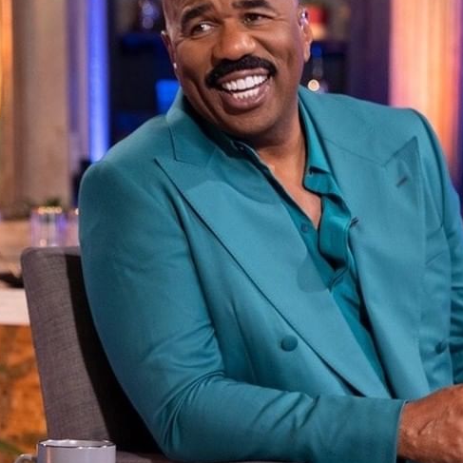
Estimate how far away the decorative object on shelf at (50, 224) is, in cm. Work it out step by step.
Edge pixels: (48, 205), (48, 247)
Physical size ~ 8.2 cm
Size in pixels = 247 - 205 = 42 px
Focal length ~ 1690 px
Depth = focal length * physical size / size in pixels = 1690 * 8.2 / 42 = 330.0 cm
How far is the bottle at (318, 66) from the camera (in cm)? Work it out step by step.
Edge pixels: (312, 40), (318, 92)
Physical size ~ 24.2 cm
Size in pixels = sqrt((318 - 312)**2 + (92 - 40)**2) = 52 px
Depth = focal length * physical size / size in pixels = 1690 * 24.2 / 52 = 786.5 cm
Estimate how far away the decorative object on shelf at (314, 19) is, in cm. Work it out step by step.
Edge pixels: (313, 3), (321, 41)
Physical size ~ 17.8 cm
Size in pixels = sqrt((321 - 313)**2 + (41 - 3)**2) = 39 px
Depth = focal length * physical size / size in pixels = 1690 * 17.8 / 39 = 771.3 cm
